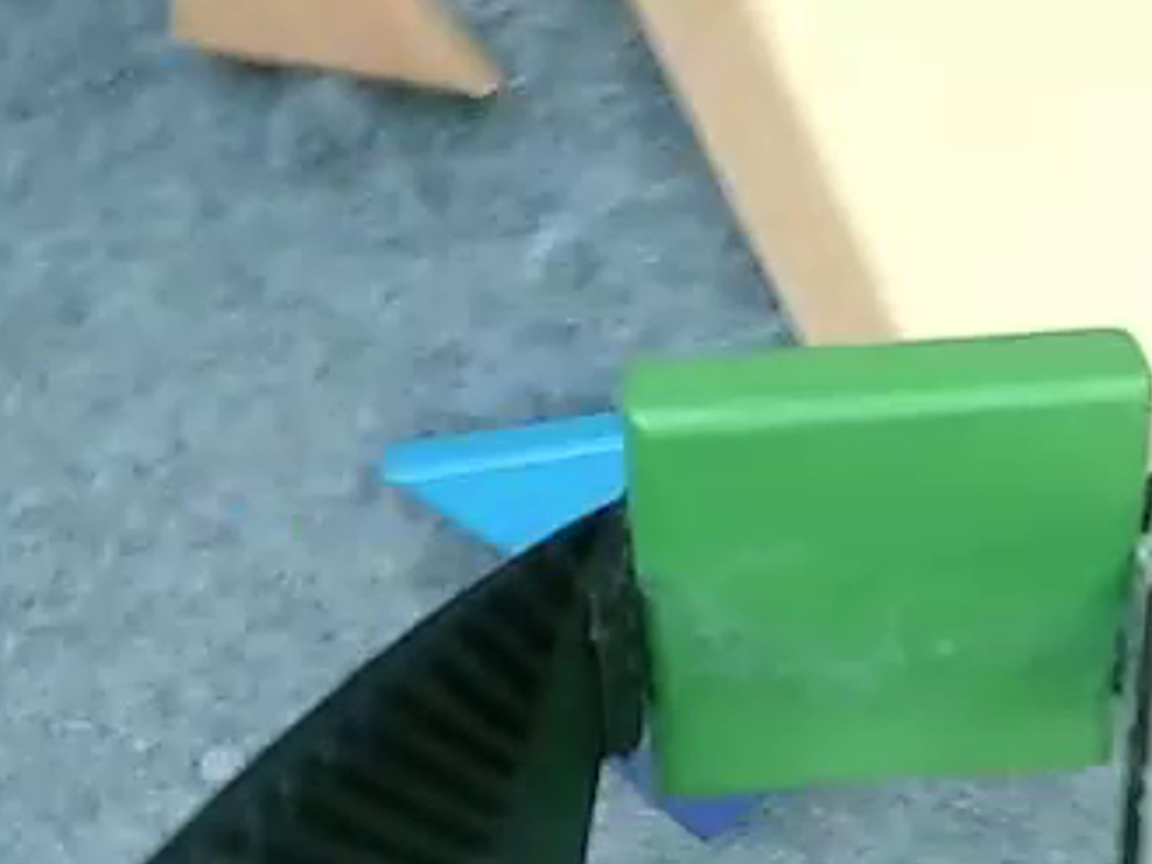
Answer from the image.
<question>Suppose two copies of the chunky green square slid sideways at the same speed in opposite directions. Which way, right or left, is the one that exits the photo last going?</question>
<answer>Left.</answer>
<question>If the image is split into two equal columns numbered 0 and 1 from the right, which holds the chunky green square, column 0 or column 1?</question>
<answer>Column 0.</answer>
